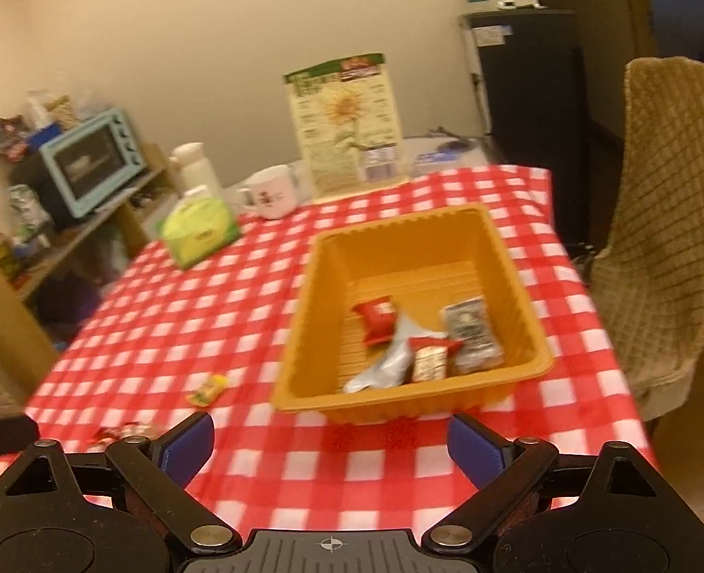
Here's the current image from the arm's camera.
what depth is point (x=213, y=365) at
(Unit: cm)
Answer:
~46.8 centimeters
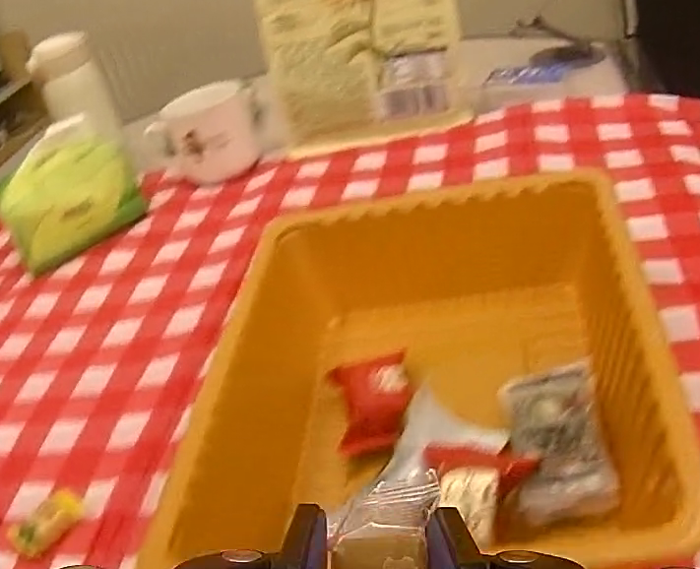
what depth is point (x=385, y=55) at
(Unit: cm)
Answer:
~69.5 centimeters
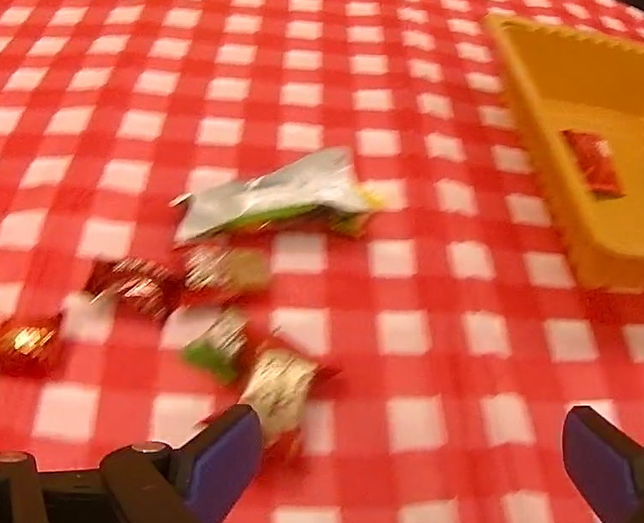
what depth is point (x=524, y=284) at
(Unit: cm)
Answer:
~37.5 centimeters
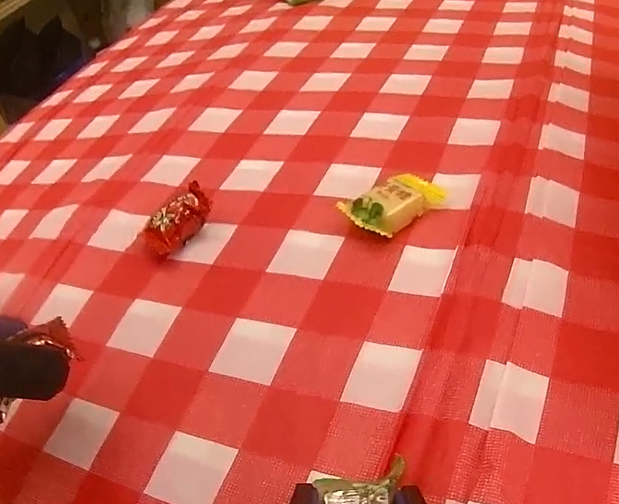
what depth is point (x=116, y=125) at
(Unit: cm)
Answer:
~41.3 centimeters
